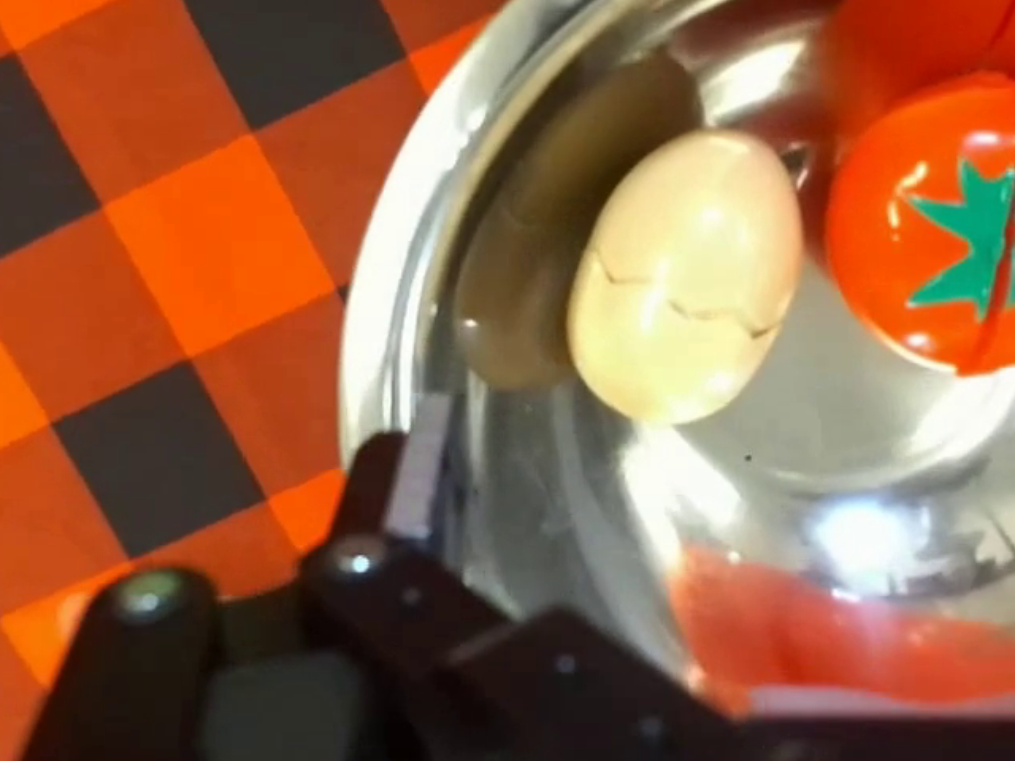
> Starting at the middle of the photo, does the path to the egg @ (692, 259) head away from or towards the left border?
Away from.
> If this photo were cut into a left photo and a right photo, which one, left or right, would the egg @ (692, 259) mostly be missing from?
Left.
